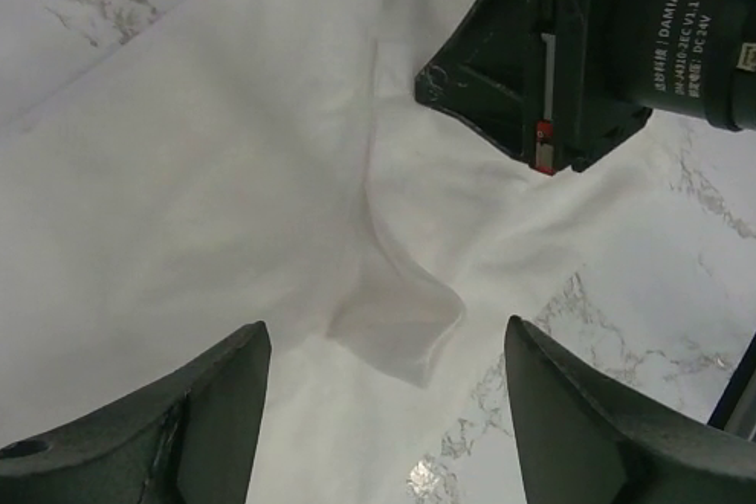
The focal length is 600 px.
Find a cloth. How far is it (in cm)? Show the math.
Location: (245, 170)
Edges: (115, 53), (396, 476)
Apparent span = √((396 - 115)² + (476 - 53)²) = 508 px
Actual span ≈ 21.6 cm
Distance from the camera = focal length · actual span / apparent span = 600 · 21.6 / 508 = 25.5 cm
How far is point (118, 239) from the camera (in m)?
0.231
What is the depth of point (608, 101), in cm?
19.2
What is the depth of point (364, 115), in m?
0.283
